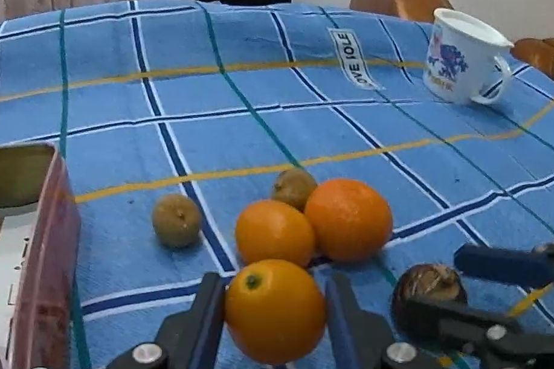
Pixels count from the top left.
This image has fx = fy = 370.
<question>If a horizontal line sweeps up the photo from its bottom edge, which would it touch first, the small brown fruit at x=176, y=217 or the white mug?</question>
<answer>the small brown fruit</answer>
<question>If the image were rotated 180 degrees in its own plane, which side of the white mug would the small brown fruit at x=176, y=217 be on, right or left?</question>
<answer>right</answer>
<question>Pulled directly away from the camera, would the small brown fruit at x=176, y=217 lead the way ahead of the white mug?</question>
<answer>no</answer>
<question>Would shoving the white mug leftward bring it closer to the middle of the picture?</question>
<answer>yes</answer>
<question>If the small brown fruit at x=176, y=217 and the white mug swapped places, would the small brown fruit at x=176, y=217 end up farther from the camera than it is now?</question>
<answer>yes</answer>
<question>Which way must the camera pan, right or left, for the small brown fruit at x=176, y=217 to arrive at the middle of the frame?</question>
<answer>left</answer>
